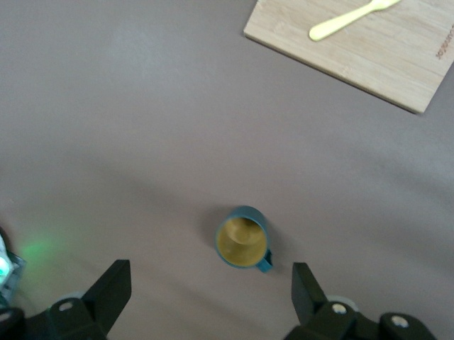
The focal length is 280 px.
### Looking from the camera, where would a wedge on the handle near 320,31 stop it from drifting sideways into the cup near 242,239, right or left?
left

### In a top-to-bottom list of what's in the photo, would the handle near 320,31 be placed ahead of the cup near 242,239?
yes

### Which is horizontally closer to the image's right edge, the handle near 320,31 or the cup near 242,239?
the handle

